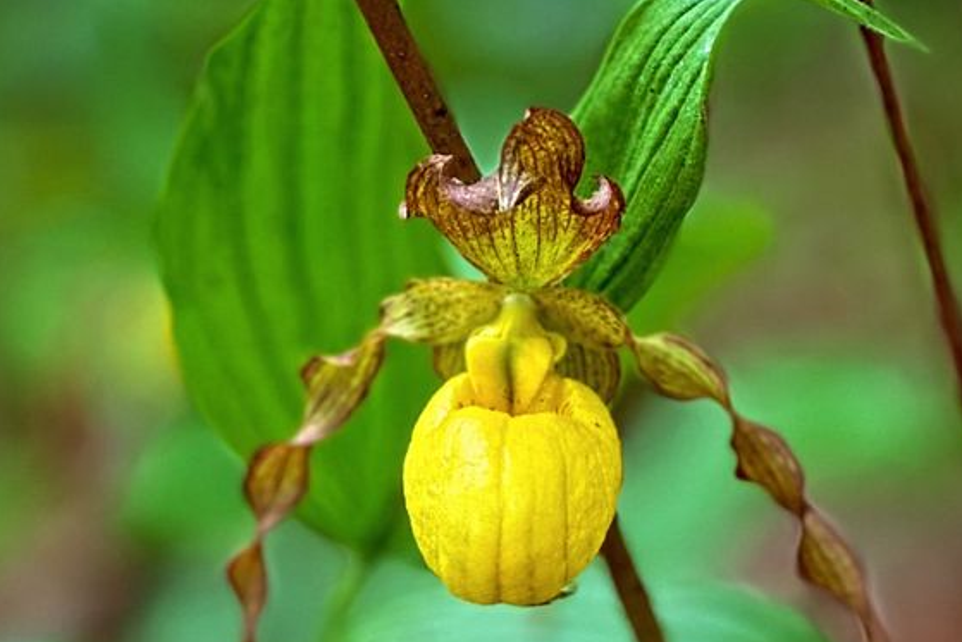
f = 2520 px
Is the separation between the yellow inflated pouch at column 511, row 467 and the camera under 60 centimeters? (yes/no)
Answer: Yes
